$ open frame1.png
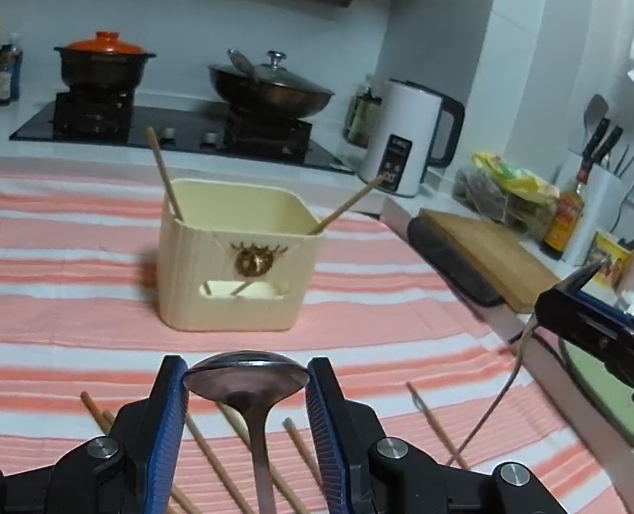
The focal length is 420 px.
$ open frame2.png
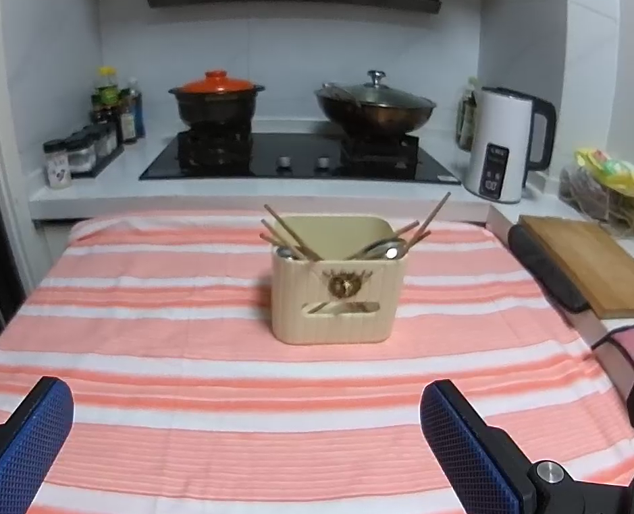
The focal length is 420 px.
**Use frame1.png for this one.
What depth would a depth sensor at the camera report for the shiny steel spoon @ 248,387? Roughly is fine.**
108 mm

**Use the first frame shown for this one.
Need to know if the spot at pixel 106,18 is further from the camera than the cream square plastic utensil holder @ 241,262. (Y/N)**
Y

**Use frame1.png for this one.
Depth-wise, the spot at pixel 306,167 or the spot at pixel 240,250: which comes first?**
the spot at pixel 240,250

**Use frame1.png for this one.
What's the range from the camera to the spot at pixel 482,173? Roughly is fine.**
978 mm

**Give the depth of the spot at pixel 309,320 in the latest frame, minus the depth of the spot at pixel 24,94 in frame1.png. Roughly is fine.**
-444 mm

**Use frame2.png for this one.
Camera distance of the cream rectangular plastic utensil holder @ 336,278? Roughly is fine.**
482 mm

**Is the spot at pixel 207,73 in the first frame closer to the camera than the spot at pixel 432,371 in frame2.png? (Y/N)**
N

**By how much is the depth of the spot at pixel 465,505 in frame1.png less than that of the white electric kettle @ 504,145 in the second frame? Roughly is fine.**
748 mm

